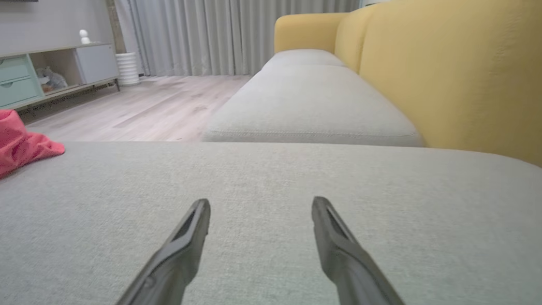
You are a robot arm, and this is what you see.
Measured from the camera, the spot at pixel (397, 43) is 962 millimeters away.
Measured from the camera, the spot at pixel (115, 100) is 2485 millimeters away.
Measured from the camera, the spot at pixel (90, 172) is 342 millimeters away.
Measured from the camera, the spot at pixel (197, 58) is 3716 millimeters away.
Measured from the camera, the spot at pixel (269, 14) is 3446 millimeters away.
